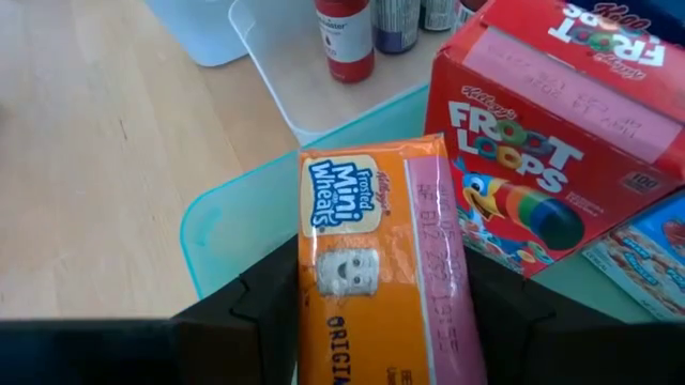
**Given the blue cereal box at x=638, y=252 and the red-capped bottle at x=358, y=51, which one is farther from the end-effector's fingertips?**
the red-capped bottle

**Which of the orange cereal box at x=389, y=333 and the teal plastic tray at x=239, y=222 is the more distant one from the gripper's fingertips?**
the teal plastic tray

